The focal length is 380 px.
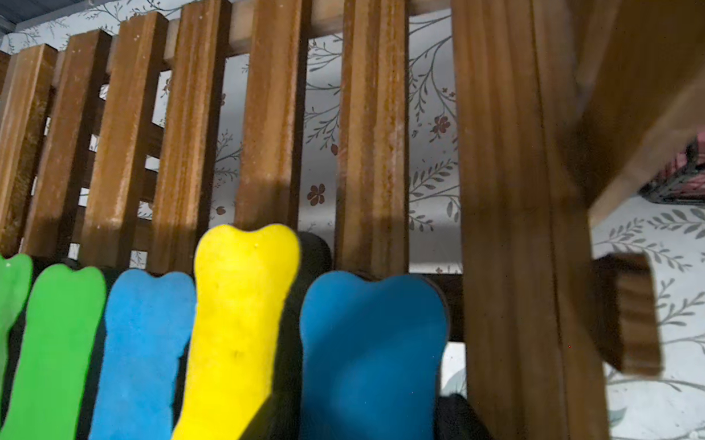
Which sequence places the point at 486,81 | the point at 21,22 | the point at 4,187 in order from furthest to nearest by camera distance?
the point at 21,22 > the point at 4,187 > the point at 486,81

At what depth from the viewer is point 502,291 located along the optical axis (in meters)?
0.10

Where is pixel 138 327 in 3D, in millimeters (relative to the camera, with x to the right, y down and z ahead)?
(-69, 32, 129)

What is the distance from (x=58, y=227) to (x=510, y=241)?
0.19 m

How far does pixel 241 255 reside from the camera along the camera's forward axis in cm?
11.7

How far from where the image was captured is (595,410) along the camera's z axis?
0.09 m

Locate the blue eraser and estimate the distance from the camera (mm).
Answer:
(369, 380), 90 mm

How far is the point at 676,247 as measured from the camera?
0.21 metres

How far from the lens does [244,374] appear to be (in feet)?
0.36

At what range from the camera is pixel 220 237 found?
0.397 feet

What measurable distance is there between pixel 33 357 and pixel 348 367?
12.5 cm

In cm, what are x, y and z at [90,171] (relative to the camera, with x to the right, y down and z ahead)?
(-12.8, -2.3, 19.3)

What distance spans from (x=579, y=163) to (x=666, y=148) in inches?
1.66

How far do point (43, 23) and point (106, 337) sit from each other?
24.19 inches

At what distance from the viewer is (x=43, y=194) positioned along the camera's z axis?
0.619 ft

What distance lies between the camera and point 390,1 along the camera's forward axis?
0.13m

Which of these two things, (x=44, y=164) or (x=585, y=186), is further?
(x=44, y=164)

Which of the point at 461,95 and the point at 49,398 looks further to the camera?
the point at 49,398
